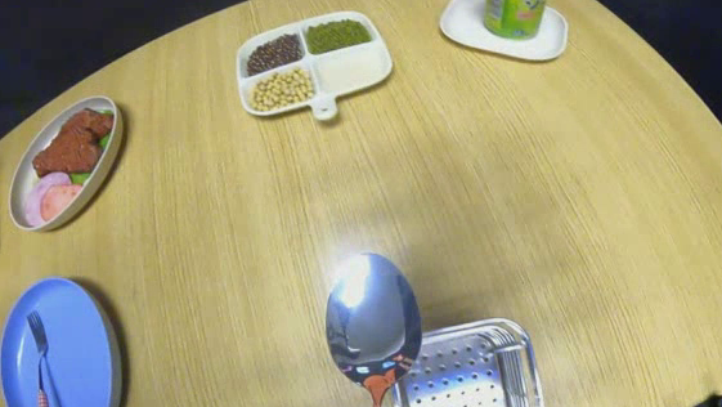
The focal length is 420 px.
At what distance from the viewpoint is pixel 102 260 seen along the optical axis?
14.74 inches

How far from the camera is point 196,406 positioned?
0.937 feet

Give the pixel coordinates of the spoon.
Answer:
(372, 331)

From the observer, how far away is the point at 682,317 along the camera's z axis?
0.252 meters

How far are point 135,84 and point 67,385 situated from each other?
44.2cm

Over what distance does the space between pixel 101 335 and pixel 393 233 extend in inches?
11.25

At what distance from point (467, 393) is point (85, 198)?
0.440m

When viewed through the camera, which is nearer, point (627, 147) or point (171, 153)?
point (627, 147)

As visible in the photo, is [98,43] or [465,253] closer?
[465,253]

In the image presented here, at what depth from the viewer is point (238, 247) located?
0.346 metres

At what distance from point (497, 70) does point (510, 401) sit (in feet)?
1.142

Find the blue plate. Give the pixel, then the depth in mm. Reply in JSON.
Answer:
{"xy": [81, 371], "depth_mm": 312}

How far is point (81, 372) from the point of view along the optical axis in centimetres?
31.1

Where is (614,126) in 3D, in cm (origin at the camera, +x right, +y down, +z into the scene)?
(23.2, -9.8, 34.4)

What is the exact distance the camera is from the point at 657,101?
353 millimetres

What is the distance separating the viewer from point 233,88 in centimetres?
45.0

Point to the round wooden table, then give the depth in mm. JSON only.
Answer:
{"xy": [578, 208], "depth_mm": 311}

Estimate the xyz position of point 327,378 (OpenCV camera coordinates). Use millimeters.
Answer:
(-26, 143, 280)

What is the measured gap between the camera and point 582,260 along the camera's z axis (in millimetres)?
289

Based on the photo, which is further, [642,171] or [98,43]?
[98,43]
